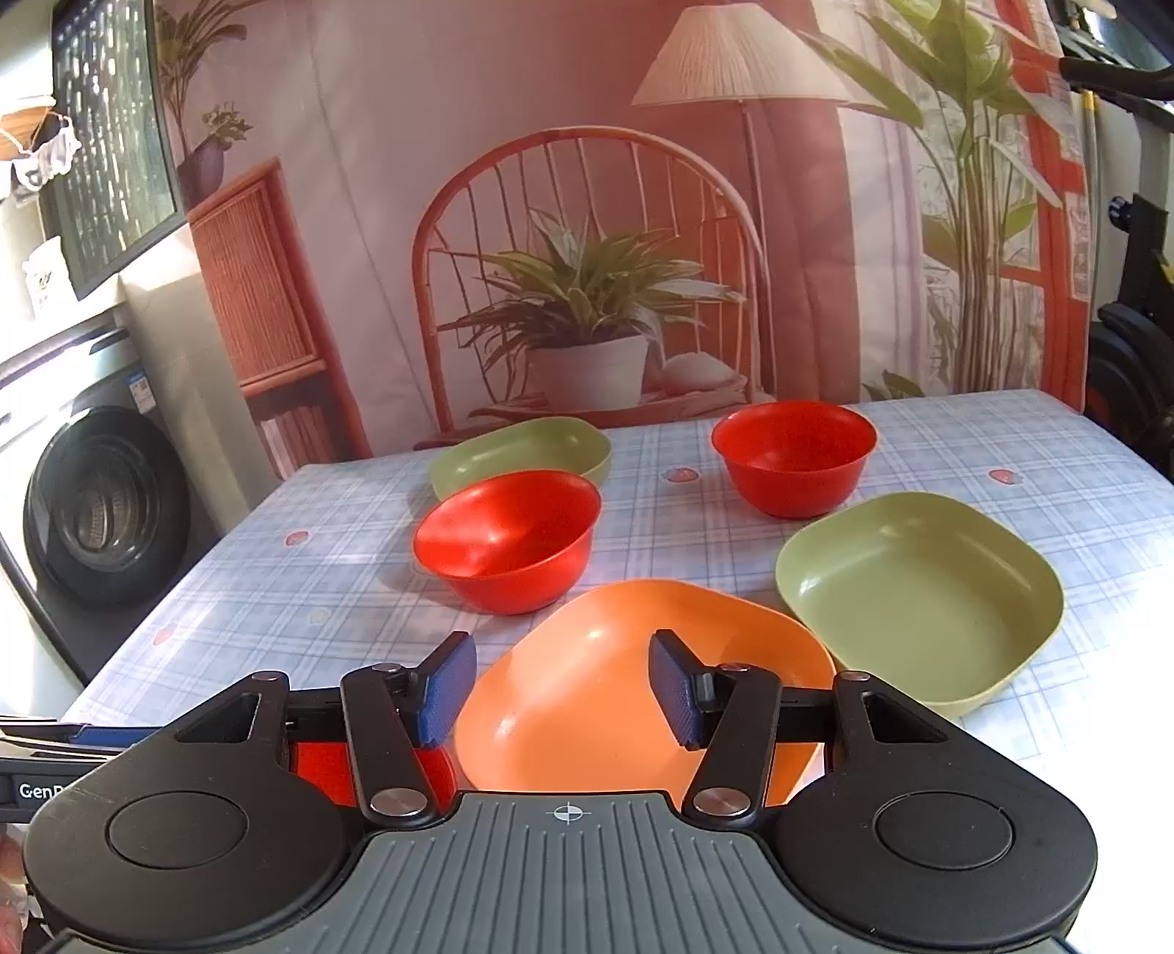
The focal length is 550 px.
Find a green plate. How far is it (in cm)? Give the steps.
Location: (572, 445)
Opposite edges: (433, 463), (611, 448)
Apparent span = √((611 - 433)² + (463 - 448)²) = 179 px
True span ≈ 16.0 cm
Distance = focal length × true span / apparent span = 550 × 16.0 / 179 = 49.2 cm
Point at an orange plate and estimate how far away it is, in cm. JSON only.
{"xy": [564, 713], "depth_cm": 25.4}
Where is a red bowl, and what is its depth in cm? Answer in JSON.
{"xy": [780, 455], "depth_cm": 39.9}
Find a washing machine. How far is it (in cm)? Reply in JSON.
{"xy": [103, 521], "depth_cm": 105.9}
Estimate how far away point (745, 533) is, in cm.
35.4
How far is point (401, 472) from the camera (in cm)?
57.1
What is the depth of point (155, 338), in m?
1.094
